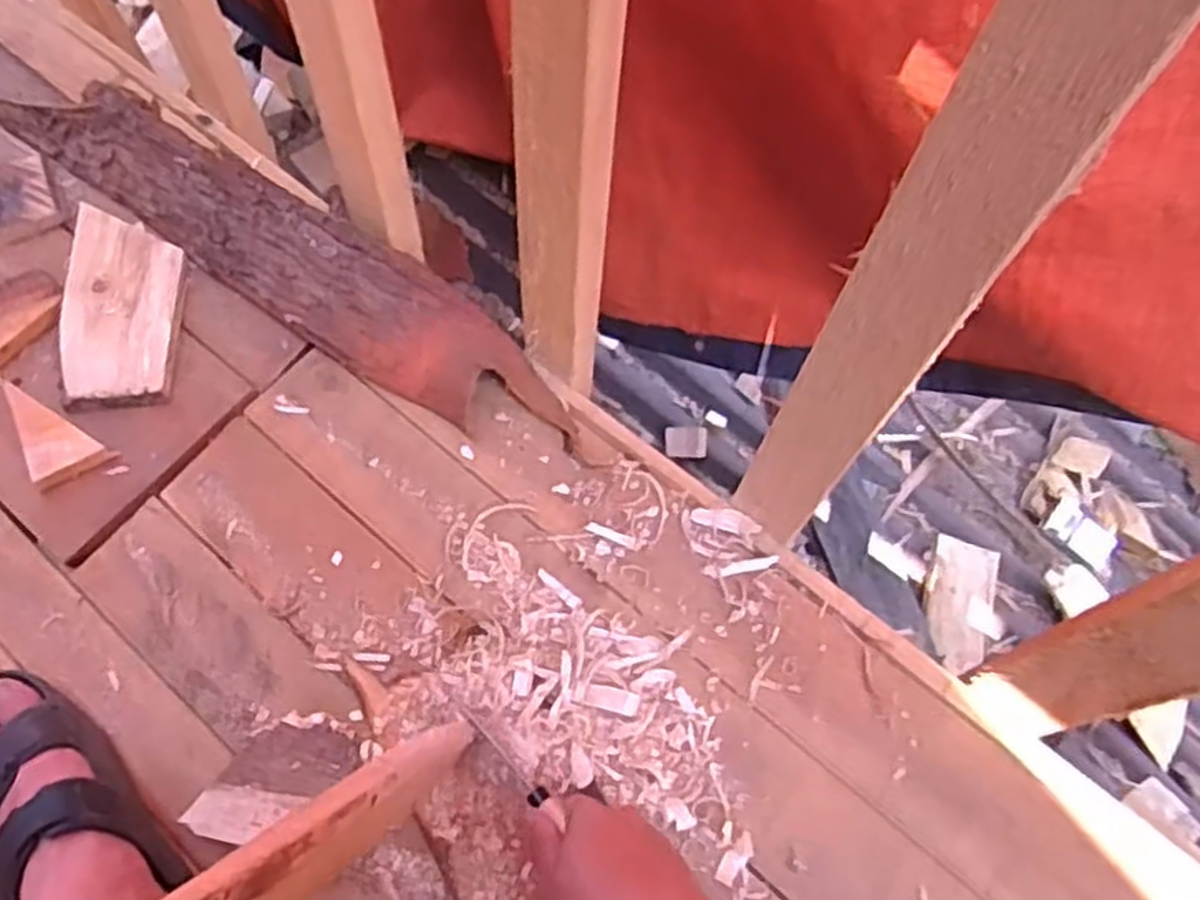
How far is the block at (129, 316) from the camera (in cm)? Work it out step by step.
Edges: (99, 208), (71, 405)
Real size ~ 16.1 cm
Size in the image = sqrt((99 - 71)**2 + (405 - 208)**2) = 199 px
Focal length ~ 920 px
Distance from the camera = focal length * real size / size in the image = 920 * 16.1 / 199 = 74.4 cm
